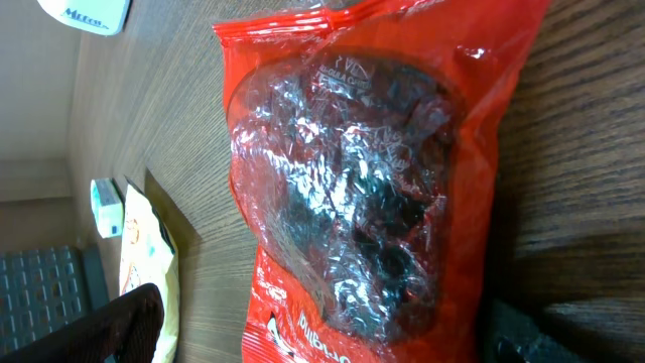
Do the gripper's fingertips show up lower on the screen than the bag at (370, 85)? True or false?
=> True.
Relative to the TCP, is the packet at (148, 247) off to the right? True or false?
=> False.
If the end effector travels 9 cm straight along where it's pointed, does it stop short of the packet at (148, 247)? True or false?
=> True.
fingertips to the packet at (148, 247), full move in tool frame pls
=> 15.4 cm left, 10.4 cm down, 16.7 cm forward.
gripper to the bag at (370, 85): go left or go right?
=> Right.
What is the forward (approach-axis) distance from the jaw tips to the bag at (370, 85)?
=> 0.5 cm.
